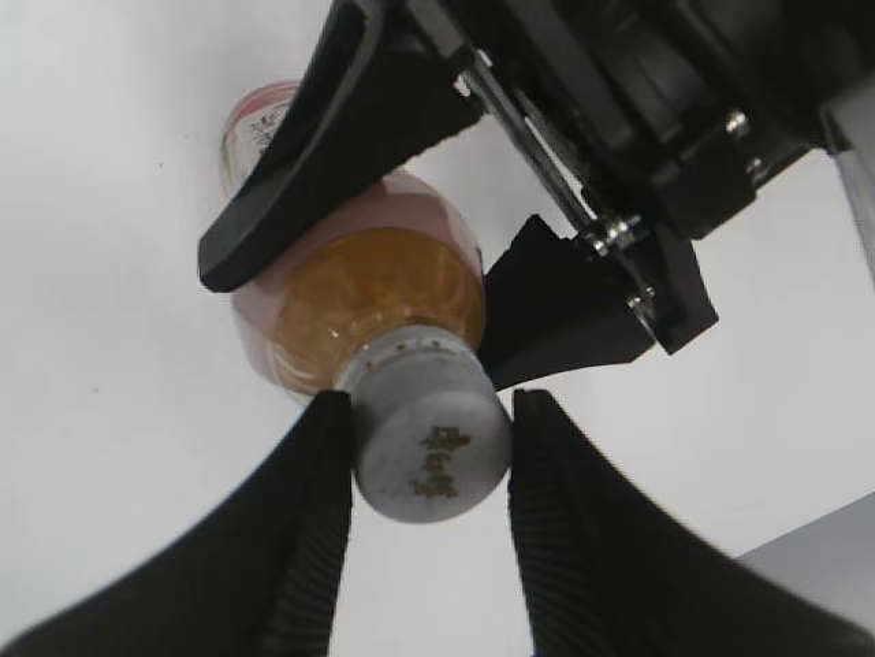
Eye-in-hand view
(1) Report the vector from the camera to the bottle as three numbers in cm, with axes x right, y down, z forward.
Solution: (-1.5, 0.2, 13.7)
